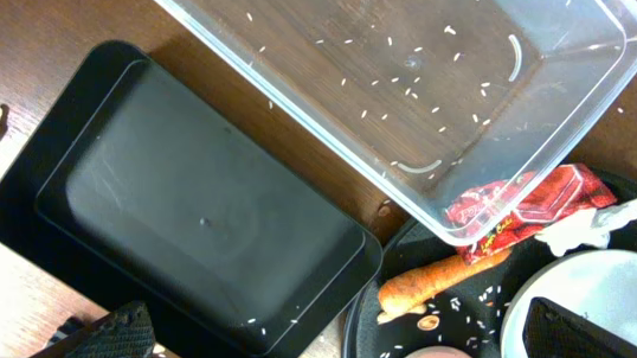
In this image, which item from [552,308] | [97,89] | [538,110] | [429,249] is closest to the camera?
[552,308]

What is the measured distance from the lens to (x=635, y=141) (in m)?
0.337

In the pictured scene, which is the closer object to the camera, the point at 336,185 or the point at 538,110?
the point at 538,110

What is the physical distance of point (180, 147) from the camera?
333 mm

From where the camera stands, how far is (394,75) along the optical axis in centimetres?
32.2

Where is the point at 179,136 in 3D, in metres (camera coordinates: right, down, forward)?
(-0.117, -0.035, 0.332)

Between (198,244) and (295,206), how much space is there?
9.4cm

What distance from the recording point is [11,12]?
0.314 m

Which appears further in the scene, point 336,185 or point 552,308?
point 336,185

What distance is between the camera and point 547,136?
0.252 metres

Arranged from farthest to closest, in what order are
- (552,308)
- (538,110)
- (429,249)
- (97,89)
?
(429,249) > (97,89) > (538,110) > (552,308)

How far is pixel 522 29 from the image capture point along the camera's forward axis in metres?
0.311

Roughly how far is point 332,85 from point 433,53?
90mm

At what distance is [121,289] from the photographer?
1.135 ft

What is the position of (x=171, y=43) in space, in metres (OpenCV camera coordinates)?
(-0.119, -0.110, 0.319)

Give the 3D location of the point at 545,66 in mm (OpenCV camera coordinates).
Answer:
(190, -94, 311)

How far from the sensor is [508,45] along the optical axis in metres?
0.316

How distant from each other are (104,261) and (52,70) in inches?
6.51

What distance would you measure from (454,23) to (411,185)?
0.141 meters

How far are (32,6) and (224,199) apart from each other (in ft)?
0.686

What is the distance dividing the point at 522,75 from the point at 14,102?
16.69 inches

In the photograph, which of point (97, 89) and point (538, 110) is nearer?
point (538, 110)

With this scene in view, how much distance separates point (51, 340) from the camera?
1.192ft
